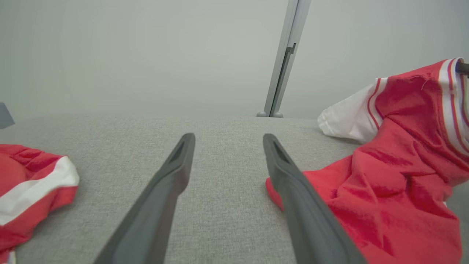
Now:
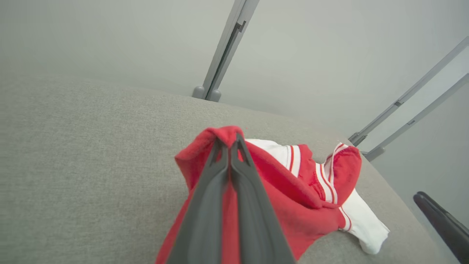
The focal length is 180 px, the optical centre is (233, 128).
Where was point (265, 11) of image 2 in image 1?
[312, 30]
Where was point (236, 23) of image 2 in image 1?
[287, 47]
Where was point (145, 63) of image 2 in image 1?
[213, 100]
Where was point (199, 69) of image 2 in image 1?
[259, 96]
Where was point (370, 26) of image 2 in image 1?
[427, 12]
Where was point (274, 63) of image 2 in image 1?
[331, 74]
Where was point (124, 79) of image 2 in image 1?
[198, 117]
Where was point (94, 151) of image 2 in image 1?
[207, 160]
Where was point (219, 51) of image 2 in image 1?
[275, 76]
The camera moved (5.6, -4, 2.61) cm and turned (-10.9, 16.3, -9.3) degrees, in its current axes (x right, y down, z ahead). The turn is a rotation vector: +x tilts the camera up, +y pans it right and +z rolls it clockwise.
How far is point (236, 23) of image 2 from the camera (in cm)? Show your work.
Match in image 1: (287, 47)
Lens distortion: small
Corrected for the turn = (287, 47) rotated by (10.9, -16.3, 9.3) degrees = (253, 14)
Shift in x = 253 − 236 = 17 px
Pixels from centre = 253 − 233 = 20 px
Depth = (focal length × move right − pixels from centre × move ahead) ÷ shift = (180 × 5.6 − 20 × 2.61) ÷ 17 = (1008 − 52.2) ÷ 17 = 955.8 ÷ 17 = 56.2 cm
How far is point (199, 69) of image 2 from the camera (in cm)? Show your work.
Match in image 1: (259, 96)
Lens distortion: small
Corrected for the turn = (259, 96) rotated by (10.9, -16.3, 9.3) degrees = (216, 60)
Shift in x = 216 − 199 = 17 px
Pixels from centre = 216 − 233 = -17 px
Depth = (focal length × move right − pixels from centre × move ahead) ÷ shift = (180 × 5.6 − (-17) × 2.61) ÷ 17 = (1008 − (-44.37)) ÷ 17 = 1052.37 ÷ 17 = 61.9 cm
